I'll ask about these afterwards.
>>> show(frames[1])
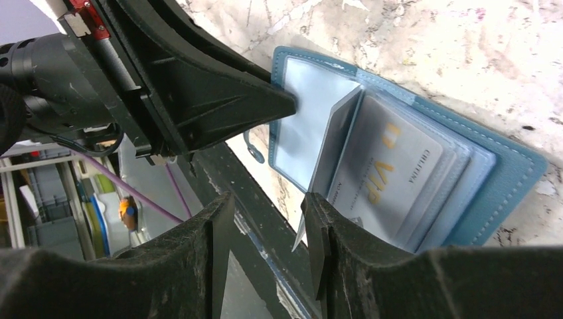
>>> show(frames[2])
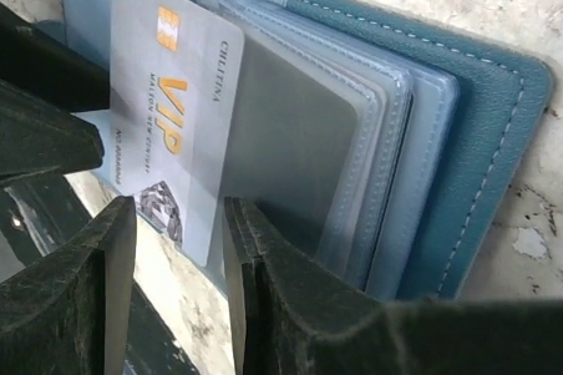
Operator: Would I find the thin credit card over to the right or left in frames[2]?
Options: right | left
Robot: left
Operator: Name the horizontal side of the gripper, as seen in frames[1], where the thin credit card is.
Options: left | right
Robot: right
